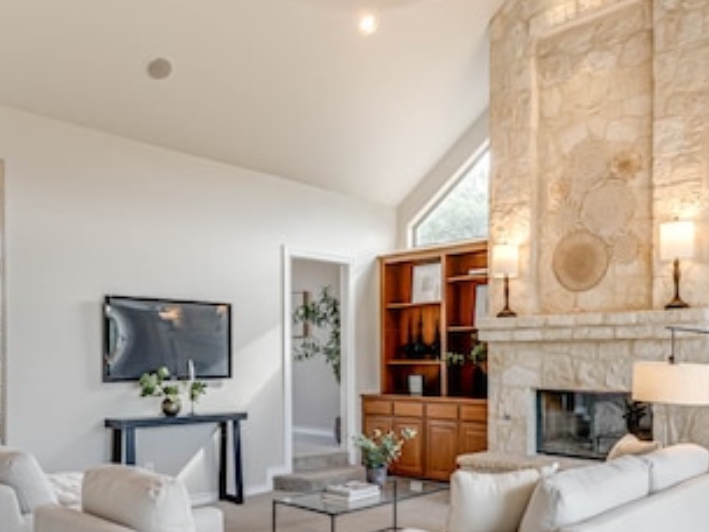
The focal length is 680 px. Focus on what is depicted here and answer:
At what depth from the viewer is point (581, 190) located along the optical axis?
5482 millimetres

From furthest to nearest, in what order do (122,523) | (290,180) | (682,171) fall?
(290,180) → (682,171) → (122,523)

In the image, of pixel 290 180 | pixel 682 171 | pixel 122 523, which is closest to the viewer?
pixel 122 523

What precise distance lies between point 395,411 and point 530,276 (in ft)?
7.06

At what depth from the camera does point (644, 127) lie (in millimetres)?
5191

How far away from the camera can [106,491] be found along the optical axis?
7.82 feet

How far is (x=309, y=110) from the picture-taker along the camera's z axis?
607cm

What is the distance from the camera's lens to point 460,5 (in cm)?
578

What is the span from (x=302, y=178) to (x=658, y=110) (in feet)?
10.6

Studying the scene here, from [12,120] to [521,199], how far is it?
387 centimetres

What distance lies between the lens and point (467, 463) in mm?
4553

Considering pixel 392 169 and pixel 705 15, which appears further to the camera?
pixel 392 169

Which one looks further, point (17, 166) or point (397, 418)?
point (397, 418)

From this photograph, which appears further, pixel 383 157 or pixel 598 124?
pixel 383 157

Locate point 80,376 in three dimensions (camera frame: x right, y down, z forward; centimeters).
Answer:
(-207, 85, 511)

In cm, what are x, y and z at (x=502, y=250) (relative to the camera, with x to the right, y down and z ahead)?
(123, -10, 574)

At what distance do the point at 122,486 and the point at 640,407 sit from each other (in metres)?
4.08

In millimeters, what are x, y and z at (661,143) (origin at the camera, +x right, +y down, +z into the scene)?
(2193, -847, 5009)

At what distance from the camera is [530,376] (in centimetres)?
551

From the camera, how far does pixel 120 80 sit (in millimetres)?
5137

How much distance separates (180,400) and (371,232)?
2.91 m

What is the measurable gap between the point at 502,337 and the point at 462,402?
1054mm

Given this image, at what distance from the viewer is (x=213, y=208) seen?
614 centimetres
